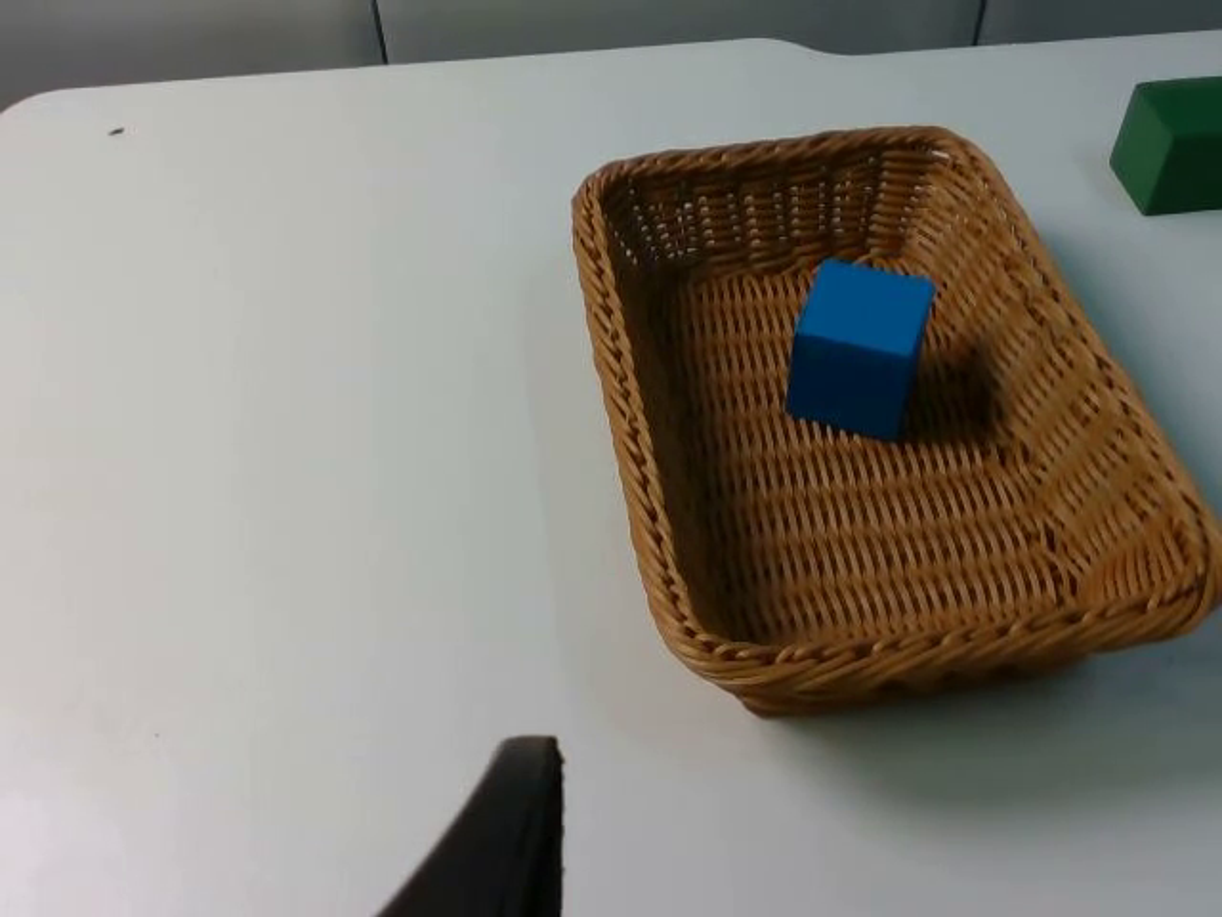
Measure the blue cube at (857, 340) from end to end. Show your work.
True size ≈ 6.8 cm
Opposite edges: (837, 426), (875, 270)
Size in the image = √((875 - 837)² + (426 - 270)²) = 161 px
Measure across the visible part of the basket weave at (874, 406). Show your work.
True size ≈ 19.6 cm
Opposite edges: (617, 458), (1111, 359)
Size in the image = √((1111 - 617)² + (458 - 359)²) = 504 px
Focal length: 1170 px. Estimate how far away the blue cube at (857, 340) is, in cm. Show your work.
Distance from the camera = focal length · true size / size in the image = 1170 · 6.8 / 161 = 49.4 cm
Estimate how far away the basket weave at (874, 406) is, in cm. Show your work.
Distance from the camera = focal length · true size / size in the image = 1170 · 19.6 / 504 = 45.5 cm
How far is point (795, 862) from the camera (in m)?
0.401
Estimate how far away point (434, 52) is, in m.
0.794
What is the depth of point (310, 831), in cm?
41.3
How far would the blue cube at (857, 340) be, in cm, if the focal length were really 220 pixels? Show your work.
Distance from the camera = focal length · true size / size in the image = 220 · 6.8 / 161 = 9.3 cm
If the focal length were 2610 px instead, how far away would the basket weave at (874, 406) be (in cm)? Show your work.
Distance from the camera = focal length · true size / size in the image = 2610 · 19.6 / 504 = 101.5 cm
